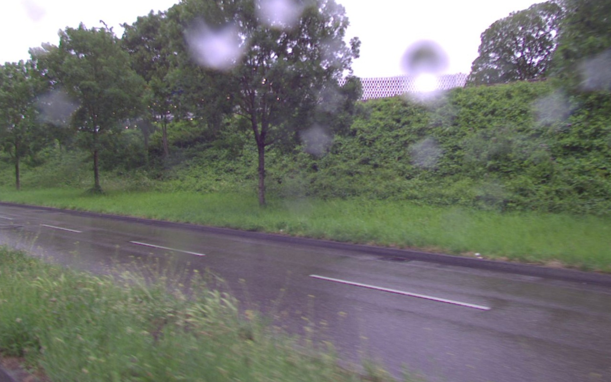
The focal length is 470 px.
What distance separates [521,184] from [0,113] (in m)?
37.1

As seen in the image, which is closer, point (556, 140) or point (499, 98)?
point (556, 140)

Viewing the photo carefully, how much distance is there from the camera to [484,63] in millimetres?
44614

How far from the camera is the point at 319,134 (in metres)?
16.9

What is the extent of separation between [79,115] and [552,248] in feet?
82.9

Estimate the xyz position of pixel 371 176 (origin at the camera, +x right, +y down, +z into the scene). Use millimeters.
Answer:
(3118, -684, 22496)

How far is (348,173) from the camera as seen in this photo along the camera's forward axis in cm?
2285

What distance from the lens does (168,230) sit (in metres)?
15.9

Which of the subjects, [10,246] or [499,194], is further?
[499,194]

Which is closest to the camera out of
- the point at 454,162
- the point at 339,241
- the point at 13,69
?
the point at 339,241

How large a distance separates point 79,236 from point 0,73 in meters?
31.5

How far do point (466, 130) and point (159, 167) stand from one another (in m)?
24.0

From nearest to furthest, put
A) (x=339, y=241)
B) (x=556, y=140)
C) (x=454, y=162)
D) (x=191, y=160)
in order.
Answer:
(x=339, y=241) → (x=556, y=140) → (x=454, y=162) → (x=191, y=160)

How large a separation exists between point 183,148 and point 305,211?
24.2 metres

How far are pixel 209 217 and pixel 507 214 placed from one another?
965 centimetres

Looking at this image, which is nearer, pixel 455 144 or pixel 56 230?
pixel 56 230

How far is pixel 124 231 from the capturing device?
19197mm

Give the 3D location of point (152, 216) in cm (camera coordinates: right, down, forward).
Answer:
(-569, 94, 1770)

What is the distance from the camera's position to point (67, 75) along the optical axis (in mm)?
26009

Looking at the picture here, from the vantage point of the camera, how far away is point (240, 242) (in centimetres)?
1403

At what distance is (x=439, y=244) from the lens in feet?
34.2

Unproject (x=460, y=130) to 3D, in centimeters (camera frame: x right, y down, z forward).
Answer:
(725, -274, 2209)

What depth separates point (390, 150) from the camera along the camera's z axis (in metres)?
23.4
